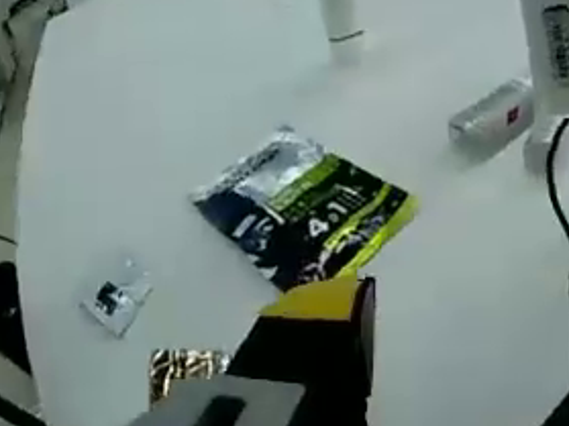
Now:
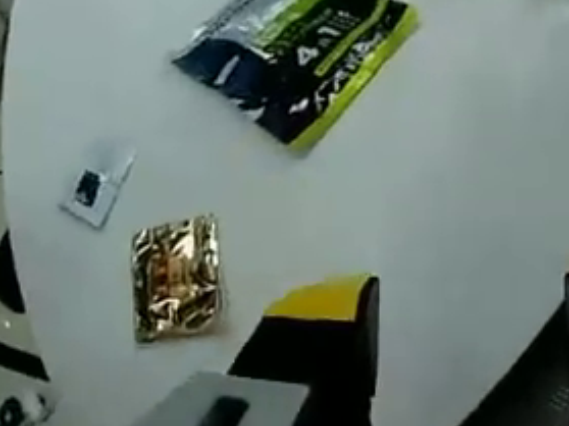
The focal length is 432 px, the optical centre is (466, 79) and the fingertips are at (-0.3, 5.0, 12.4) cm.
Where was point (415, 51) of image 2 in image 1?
[412, 235]
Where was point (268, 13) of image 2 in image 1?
[284, 177]
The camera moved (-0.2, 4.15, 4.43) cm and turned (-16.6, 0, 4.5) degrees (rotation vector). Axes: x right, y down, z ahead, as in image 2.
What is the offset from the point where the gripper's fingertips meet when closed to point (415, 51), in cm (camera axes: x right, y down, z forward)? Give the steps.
In image 1: (412, 235)
Lens distortion: too large to triangulate
Depth by eye ≈ 25.2 cm
Right of the camera = (x - centre x) * depth / focal length = (415 - 466) * 25.2 / 432 = -3.0 cm
Down from the camera = (y - centre y) * depth / focal length = (51 - 79) * 25.2 / 432 = -1.6 cm
Offset = (right, down, depth) - fingertips = (-3.0, -1.6, 25.2) - (-0.3, 5.0, 12.4) = (-2.7, -6.6, 12.8) cm
Between the fingers? no
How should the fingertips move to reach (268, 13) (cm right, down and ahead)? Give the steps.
In image 1: (284, 177)
Lens distortion: too large to triangulate
Depth by eye ≈ 28.2 cm
Right of the camera ≈ -14.1 cm
Down from the camera ≈ -4.7 cm
Offset = (right, down, depth) - fingertips = (-14.1, -4.7, 28.2) - (-0.3, 5.0, 12.4) = (-13.8, -9.7, 15.8) cm
Between the fingers? no
